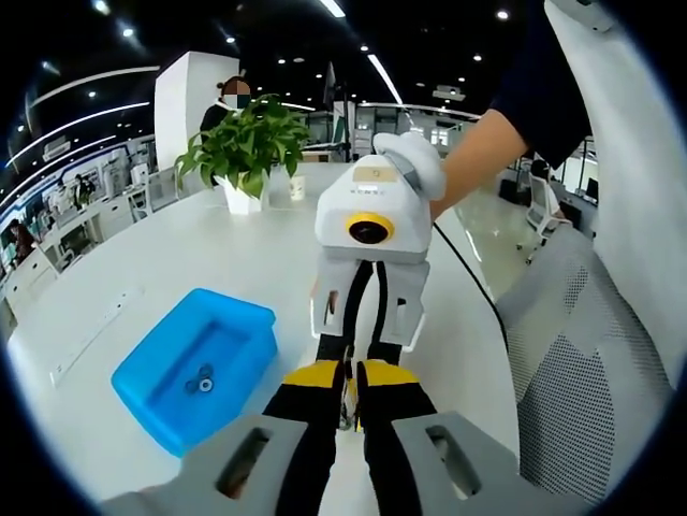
How far into the scene is the spot at (341, 143), counting from the camera? Give it in cm. Tell me briefly.
175.9 centimetres, roughly.
Determine the distance from the spot at (448, 96) to the spot at (341, 143). Give it in cm. Tell me briefly.
My estimate is 451.0 centimetres.
From where this photo was taken, how far away is the spot at (187, 190)? Give it in cm. Tell me briefly.
It's about 228.3 centimetres away.
Compare the depth of the spot at (448, 96) and the spot at (505, 334). Which is farther? Tell me briefly.
Probably the spot at (448, 96).
In the actual world, the spot at (187, 190) is how far from the spot at (300, 221)? Give it in cm. Tell me briefly.
I get 271.9 centimetres.
How distant is the spot at (207, 175) from the spot at (491, 334)? Give it in cm. Tell me briefly.
About 71.0 centimetres, straight-line.
Which one's further back, the spot at (207, 175) or the spot at (491, 334)? Tell me briefly.
The spot at (207, 175).
